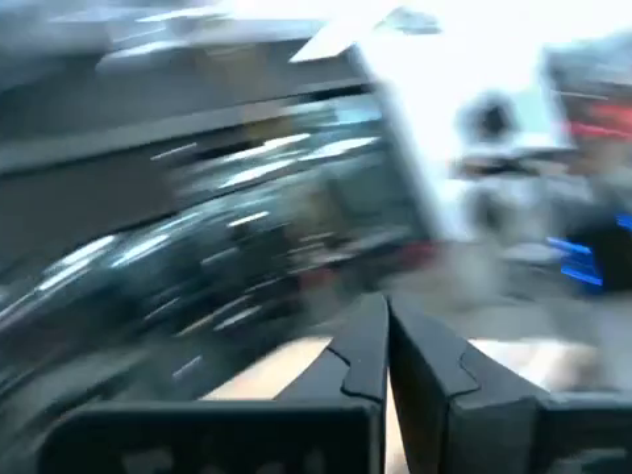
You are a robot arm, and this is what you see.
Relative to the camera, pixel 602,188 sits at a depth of 2.55 m.
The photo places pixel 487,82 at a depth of 2.60 m.
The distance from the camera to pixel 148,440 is 0.04 m.
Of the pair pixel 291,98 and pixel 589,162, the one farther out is pixel 291,98.
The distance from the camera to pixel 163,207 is 2.80 m.
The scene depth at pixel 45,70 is 2.60 m.
